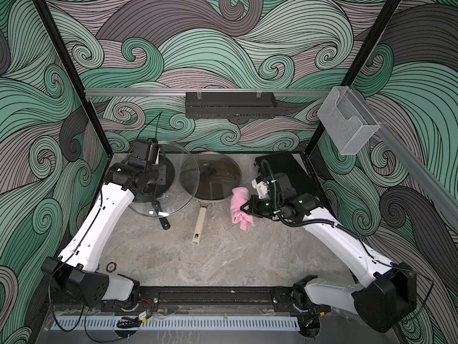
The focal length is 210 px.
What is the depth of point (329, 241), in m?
0.489
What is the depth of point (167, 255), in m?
0.859
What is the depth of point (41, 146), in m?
0.743
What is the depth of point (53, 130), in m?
0.807
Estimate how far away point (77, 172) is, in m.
0.961
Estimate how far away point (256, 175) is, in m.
1.118
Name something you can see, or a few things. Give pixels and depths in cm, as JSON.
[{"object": "red poker chip", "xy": [111, 267], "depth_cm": 82.6}, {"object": "black base rail", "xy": [278, 298], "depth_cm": 74.1}]
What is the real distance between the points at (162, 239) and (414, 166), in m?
0.917
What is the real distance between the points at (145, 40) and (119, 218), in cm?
70.8
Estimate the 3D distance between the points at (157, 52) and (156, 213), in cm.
66.6
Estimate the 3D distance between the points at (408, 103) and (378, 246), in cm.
51.9
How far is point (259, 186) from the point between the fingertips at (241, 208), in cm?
11.4
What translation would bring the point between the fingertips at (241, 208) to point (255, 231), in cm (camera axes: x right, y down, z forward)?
8.8, 12.5, 12.8
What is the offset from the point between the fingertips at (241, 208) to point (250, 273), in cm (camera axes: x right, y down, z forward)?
3.7, 25.9, 1.8
